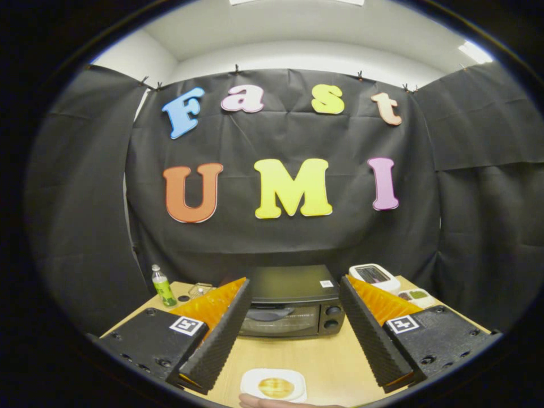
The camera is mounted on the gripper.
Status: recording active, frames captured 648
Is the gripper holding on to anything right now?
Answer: No, its two jaws are open with nothing held between them.
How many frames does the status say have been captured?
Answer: 648 frames
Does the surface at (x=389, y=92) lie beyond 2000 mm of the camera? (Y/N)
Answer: N
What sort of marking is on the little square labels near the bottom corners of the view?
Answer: A black-and-white tag pattern
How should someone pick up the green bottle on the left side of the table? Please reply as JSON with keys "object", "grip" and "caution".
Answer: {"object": "green bottle", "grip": "hold it gently around the body", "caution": "keep it upright and avoid knocking it over"}
